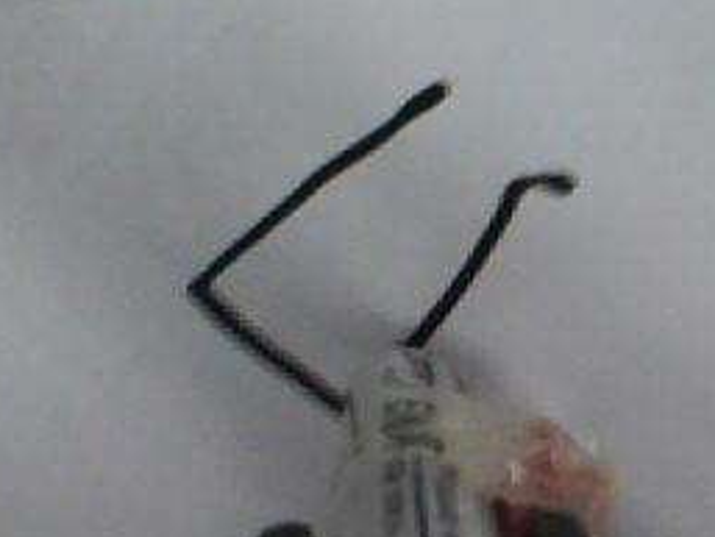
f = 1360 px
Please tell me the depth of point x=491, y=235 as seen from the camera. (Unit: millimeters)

190 mm

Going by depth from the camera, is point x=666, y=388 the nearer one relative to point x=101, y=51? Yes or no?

yes

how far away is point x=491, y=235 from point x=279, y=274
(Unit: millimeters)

36 mm

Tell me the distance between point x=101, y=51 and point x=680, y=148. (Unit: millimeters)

94 mm

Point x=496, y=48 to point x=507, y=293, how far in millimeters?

34 mm

